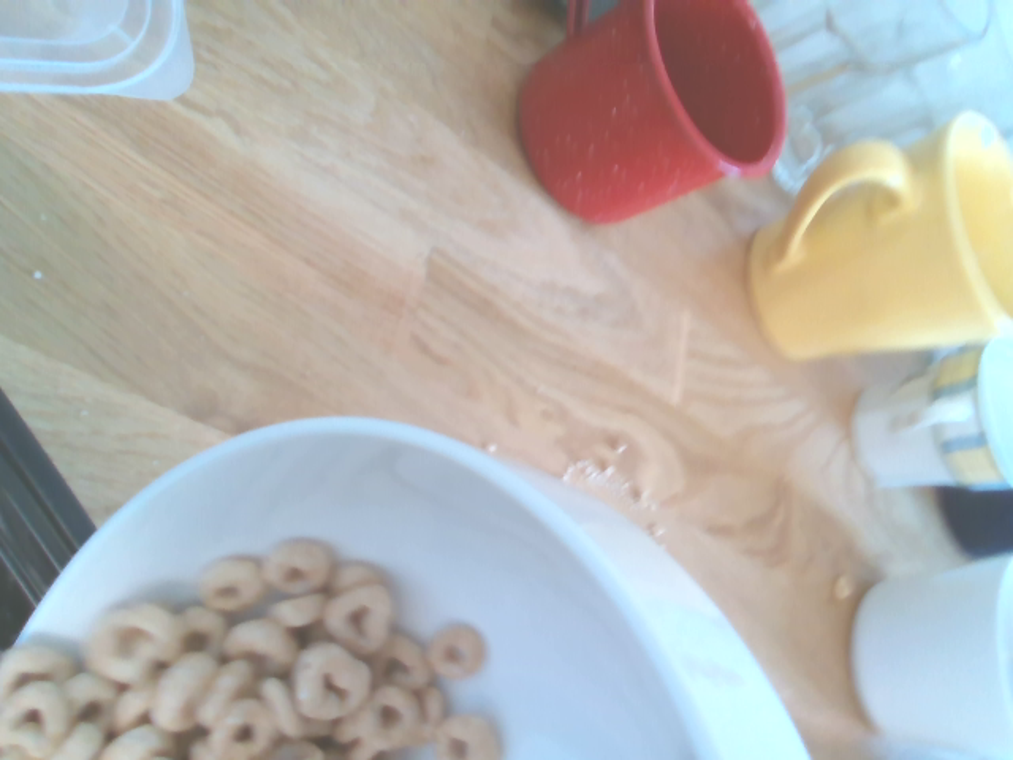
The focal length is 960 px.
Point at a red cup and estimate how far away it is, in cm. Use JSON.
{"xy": [657, 102], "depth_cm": 34.0}
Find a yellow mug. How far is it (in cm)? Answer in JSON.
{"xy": [887, 236], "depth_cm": 42.6}
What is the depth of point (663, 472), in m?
0.426
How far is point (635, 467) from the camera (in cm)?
41.3
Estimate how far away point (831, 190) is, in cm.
42.6
